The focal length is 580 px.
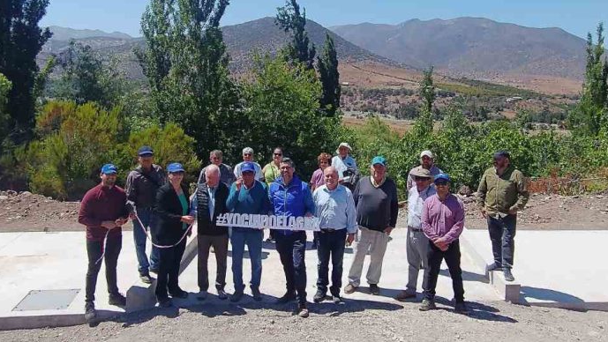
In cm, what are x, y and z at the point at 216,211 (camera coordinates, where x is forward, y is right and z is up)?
(662, -100, -47)

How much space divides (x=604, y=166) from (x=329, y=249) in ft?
39.5

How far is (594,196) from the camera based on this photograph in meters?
13.3

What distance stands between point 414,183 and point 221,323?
2977mm

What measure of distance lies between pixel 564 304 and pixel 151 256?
5.13 meters

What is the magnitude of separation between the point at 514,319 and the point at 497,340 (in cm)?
66

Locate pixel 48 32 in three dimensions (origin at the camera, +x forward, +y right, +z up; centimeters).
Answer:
(2018, -887, 483)

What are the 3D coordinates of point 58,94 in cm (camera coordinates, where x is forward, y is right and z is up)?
(2679, -1132, 352)

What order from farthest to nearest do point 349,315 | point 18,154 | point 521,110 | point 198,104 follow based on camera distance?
point 521,110 → point 198,104 → point 18,154 → point 349,315

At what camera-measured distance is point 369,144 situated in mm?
23893

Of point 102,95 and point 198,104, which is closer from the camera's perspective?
point 198,104

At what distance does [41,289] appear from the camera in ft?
23.6

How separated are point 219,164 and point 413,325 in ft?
11.3

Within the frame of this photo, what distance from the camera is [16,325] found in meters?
6.27

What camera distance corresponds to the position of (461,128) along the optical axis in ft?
77.2

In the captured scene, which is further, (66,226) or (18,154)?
(18,154)

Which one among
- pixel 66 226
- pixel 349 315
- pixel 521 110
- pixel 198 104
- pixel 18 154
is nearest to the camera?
pixel 349 315

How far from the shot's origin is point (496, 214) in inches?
278

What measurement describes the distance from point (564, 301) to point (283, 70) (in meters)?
14.5

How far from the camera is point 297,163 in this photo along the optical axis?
66.5ft

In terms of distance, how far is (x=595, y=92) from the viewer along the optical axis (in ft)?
86.7

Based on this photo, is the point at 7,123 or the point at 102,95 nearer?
the point at 7,123

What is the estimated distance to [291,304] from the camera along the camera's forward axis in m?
6.73
